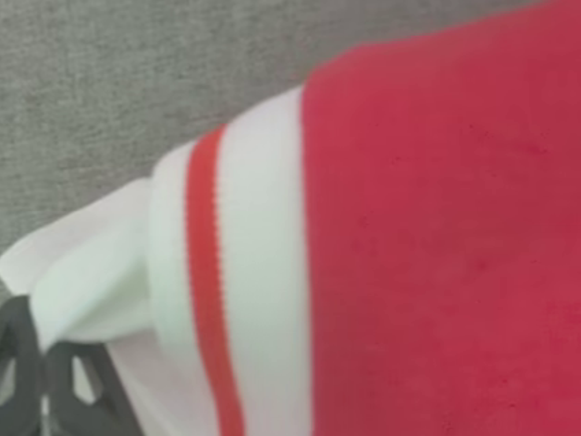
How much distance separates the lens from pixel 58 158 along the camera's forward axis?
0.140 meters

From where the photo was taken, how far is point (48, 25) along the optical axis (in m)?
0.137

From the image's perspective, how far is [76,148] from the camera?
0.140 metres

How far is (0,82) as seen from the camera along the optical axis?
13.7cm

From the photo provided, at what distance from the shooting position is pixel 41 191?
0.141 m

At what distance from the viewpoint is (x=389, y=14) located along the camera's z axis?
0.458ft
